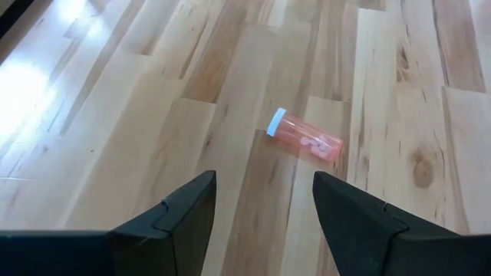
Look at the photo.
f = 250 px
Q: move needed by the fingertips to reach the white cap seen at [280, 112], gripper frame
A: Relative to the jaws and in their own frame, the white cap seen at [280, 112] is 18 mm to the right, 5 mm up and 114 mm forward.
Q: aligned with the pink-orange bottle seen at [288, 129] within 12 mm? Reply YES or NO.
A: NO
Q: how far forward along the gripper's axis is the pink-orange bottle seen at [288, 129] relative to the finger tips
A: Counting only the direction the gripper points, the pink-orange bottle seen at [288, 129] is ahead of the jaw tips by 116 mm.
